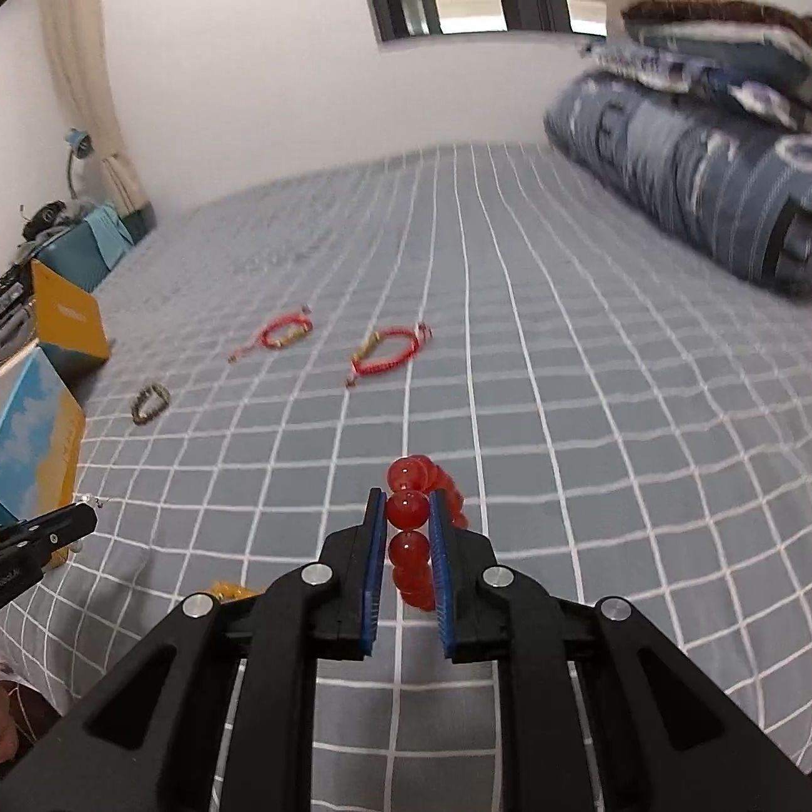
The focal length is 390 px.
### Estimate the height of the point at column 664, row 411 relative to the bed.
About 0 mm

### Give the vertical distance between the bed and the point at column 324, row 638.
About 128 mm

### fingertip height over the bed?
About 84 mm

